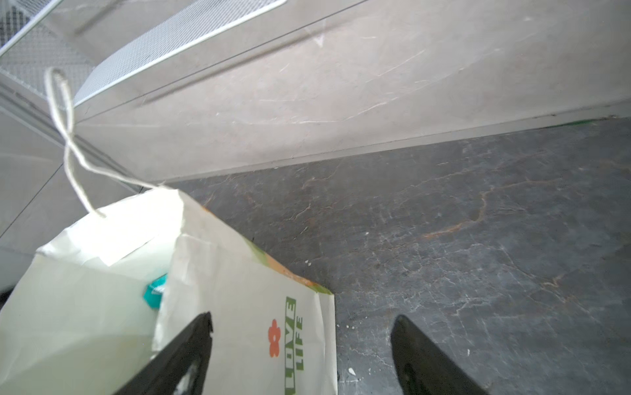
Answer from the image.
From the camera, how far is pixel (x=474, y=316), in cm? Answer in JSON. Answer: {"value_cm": 26}
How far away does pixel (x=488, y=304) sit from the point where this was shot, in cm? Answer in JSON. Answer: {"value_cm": 26}
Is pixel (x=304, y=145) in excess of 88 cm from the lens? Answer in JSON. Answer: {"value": false}
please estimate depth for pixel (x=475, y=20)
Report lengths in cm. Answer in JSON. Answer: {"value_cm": 28}
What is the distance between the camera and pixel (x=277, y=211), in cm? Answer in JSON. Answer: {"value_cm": 46}
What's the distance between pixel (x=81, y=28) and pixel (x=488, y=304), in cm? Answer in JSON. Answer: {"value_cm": 72}
